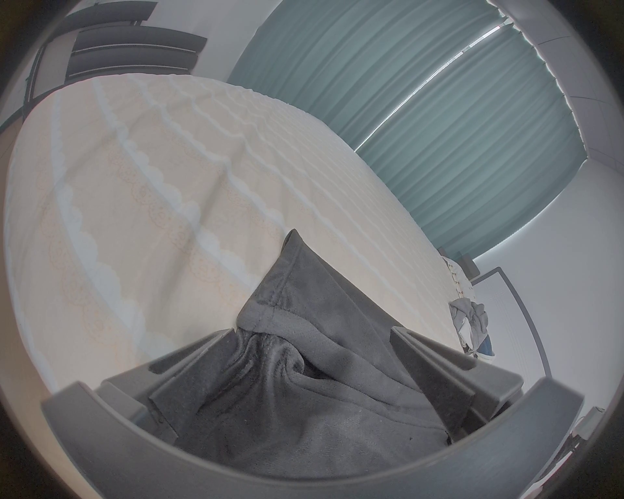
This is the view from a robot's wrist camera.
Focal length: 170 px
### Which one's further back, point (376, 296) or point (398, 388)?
point (376, 296)

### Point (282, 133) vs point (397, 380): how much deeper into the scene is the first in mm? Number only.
212

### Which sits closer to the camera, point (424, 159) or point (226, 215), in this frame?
point (226, 215)

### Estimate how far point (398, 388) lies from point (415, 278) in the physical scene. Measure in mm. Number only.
327

